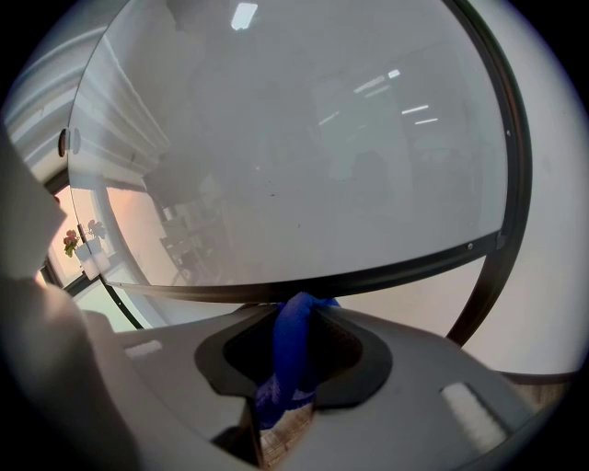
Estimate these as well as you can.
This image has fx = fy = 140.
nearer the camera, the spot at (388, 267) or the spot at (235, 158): The spot at (235, 158)
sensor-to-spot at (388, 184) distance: 64 mm
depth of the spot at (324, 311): 85 mm
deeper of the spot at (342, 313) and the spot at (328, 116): The spot at (342, 313)
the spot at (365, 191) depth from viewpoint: 68 mm
